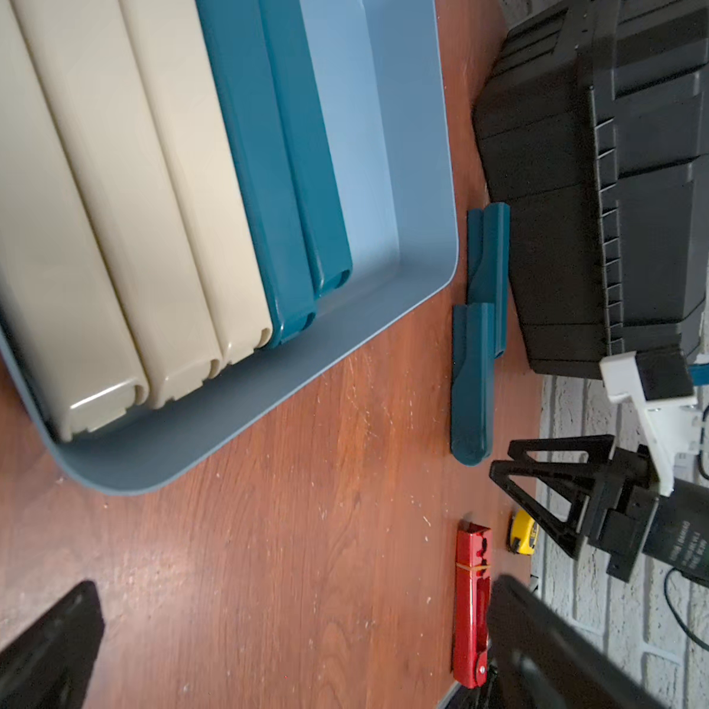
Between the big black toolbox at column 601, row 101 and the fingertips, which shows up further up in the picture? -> In the picture, the big black toolbox at column 601, row 101 appears further up.
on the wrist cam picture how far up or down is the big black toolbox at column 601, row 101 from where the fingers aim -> I'd say 11.9 cm up.
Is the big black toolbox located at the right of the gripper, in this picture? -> Yes
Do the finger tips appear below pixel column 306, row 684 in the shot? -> No.
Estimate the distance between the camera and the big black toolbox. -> Its depth is about 32.7 cm.
